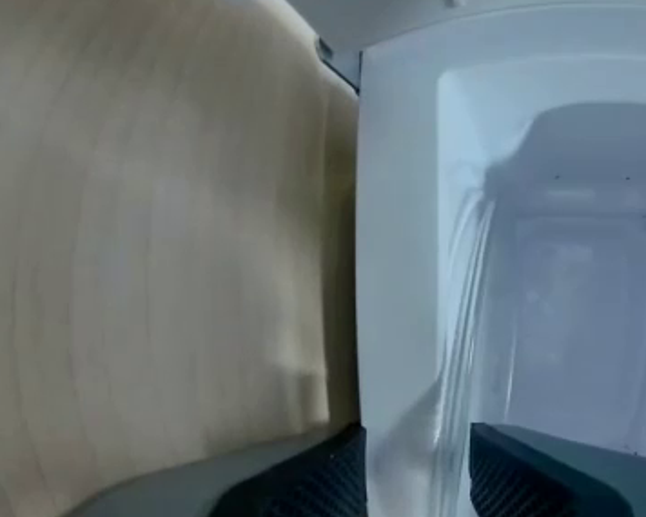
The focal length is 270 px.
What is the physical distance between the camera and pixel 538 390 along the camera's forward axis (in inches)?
7.33

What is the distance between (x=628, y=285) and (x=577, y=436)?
6.16 inches

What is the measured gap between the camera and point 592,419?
14.4 centimetres

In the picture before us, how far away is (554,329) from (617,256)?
8.9 cm

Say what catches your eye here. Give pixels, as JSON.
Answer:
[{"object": "clear glass turntable plate", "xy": [456, 360]}]

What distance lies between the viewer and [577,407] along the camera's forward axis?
0.155 meters

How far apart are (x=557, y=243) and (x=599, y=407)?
6.59 inches

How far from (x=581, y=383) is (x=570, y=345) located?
4.1 centimetres

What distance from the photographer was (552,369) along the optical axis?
17.6cm

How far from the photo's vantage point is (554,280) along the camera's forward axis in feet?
0.590

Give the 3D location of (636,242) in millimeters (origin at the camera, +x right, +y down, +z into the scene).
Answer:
(255, -25, 133)

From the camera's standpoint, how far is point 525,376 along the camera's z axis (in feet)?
0.661

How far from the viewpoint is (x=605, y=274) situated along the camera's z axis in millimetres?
150

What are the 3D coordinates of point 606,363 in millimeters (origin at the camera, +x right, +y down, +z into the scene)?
(239, 89, 140)

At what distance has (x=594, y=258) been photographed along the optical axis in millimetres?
158
